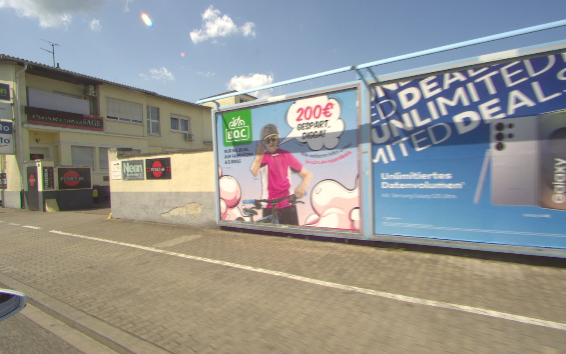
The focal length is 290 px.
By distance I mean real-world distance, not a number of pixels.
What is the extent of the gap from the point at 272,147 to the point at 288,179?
79 centimetres

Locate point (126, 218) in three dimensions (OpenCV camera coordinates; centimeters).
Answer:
(-517, 113, 957)

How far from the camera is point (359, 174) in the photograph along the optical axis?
5364 millimetres

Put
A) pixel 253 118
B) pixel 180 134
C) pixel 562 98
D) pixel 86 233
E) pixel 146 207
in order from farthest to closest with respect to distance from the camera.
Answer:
1. pixel 180 134
2. pixel 146 207
3. pixel 86 233
4. pixel 253 118
5. pixel 562 98

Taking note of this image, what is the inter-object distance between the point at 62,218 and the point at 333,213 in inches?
405

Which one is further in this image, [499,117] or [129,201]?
[129,201]

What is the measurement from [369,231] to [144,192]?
7.05 m

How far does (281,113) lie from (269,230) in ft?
8.17

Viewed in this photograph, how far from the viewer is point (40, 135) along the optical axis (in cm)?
1617

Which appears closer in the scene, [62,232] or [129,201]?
[62,232]

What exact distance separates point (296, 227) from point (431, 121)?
3.20 m

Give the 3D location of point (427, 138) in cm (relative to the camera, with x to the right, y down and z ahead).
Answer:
(236, -69, 475)

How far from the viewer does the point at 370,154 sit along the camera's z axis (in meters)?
5.24

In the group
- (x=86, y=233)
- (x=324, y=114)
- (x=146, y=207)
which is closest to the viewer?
(x=324, y=114)

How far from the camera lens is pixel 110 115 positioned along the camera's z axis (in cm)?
1846

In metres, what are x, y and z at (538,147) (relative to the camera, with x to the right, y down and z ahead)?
(3.59, -0.47, 4.07)

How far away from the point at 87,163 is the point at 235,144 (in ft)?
48.9

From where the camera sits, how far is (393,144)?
199 inches

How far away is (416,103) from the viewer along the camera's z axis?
4828 mm

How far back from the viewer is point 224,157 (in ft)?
23.3

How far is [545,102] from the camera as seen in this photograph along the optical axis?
400cm

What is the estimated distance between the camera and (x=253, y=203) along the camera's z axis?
6.72 m

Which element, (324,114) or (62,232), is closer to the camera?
(324,114)
